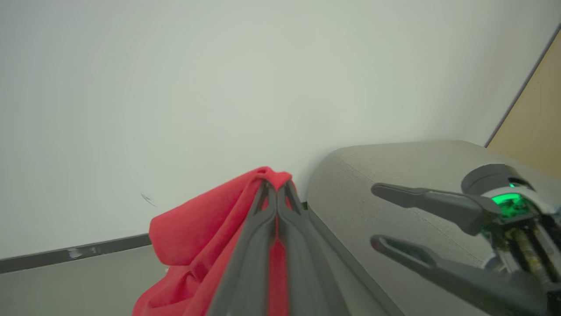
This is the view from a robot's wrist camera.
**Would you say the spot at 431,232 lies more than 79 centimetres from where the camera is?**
no

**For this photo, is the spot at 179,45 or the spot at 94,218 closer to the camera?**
the spot at 179,45

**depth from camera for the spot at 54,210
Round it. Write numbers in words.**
fifty centimetres

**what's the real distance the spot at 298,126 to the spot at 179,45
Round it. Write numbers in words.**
forty centimetres

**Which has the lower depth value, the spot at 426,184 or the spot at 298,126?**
the spot at 426,184

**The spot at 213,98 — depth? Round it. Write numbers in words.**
fifty-four centimetres

